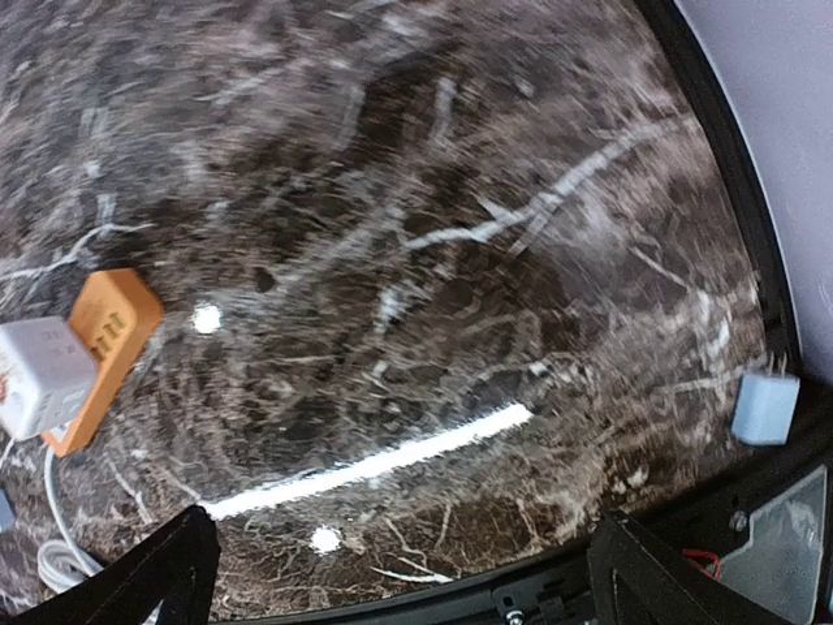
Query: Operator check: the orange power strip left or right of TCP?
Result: left
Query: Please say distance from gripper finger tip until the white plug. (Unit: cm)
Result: 23.7 cm
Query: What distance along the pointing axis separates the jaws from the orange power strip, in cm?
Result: 15.5 cm
